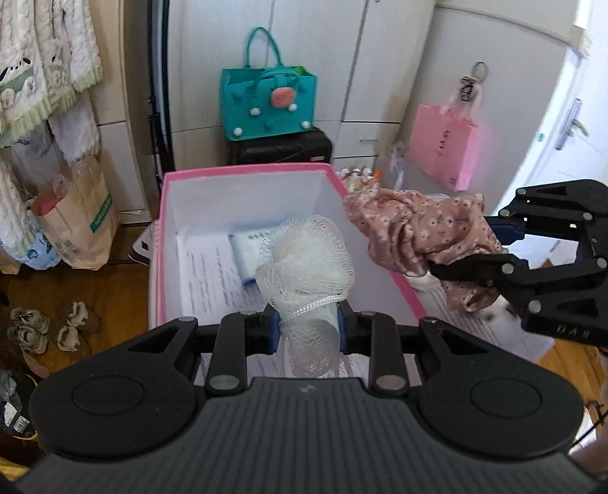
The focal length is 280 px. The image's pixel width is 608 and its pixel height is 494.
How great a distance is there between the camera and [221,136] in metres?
0.981

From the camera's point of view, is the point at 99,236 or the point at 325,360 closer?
the point at 325,360

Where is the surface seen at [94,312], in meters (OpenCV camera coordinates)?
(-0.836, 0.307, 0.862)

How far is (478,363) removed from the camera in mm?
61

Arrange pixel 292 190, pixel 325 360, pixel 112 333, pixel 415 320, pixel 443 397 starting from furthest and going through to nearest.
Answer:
pixel 112 333 → pixel 292 190 → pixel 415 320 → pixel 325 360 → pixel 443 397

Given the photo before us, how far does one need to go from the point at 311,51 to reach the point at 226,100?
397 mm

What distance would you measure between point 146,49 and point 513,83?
134.5cm

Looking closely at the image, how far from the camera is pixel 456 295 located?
0.143 metres

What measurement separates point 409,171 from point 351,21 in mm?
718

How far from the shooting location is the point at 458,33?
0.805 metres

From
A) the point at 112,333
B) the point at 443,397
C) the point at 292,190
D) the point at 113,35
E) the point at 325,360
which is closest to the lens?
the point at 443,397

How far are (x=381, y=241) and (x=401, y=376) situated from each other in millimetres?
91

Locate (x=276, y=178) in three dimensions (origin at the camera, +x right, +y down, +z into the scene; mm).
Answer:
(-36, -69, 345)

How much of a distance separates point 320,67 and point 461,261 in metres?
1.015

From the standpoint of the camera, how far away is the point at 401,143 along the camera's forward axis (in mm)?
1247

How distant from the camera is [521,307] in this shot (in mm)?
107

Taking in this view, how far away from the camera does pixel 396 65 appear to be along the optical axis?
1.013 metres

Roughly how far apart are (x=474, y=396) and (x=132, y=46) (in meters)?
1.214

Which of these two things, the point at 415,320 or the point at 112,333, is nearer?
the point at 415,320

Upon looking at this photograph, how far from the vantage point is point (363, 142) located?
1.261 m

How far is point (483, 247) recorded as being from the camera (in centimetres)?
13.2

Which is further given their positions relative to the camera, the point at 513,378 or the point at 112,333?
the point at 112,333

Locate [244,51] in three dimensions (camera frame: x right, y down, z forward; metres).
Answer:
(-0.202, -0.608, 0.784)
